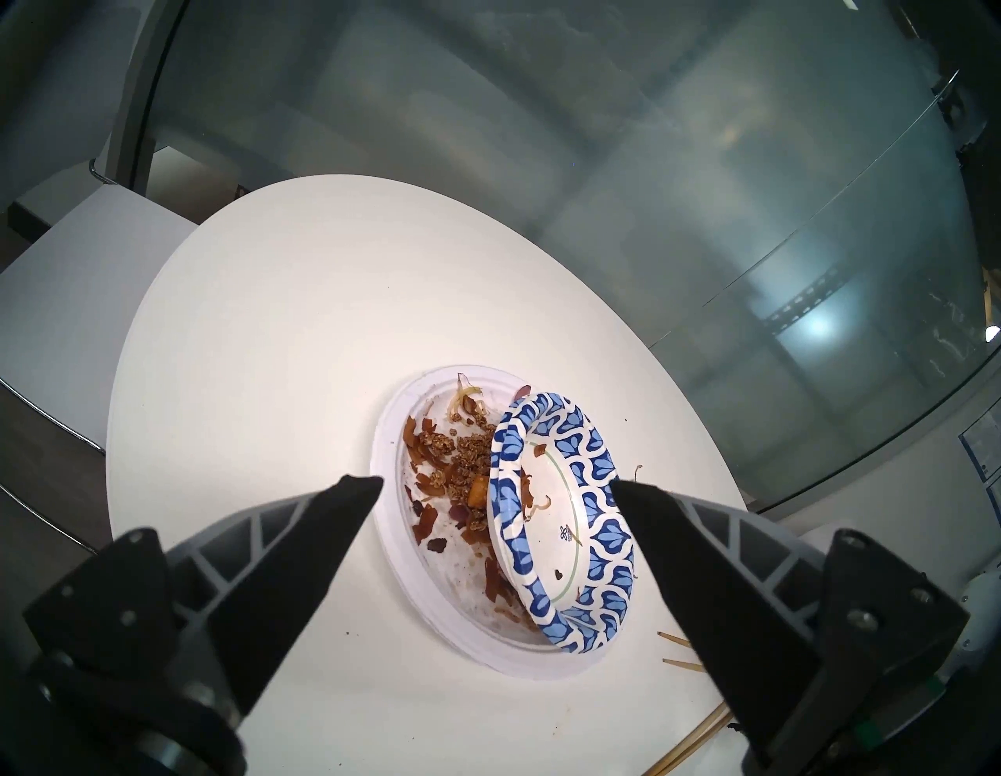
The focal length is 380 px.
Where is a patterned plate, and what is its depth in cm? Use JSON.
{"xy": [557, 515], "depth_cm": 31.9}
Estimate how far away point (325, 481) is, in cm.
23.1
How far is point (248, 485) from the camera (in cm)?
19.9
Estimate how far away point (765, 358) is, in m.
1.090
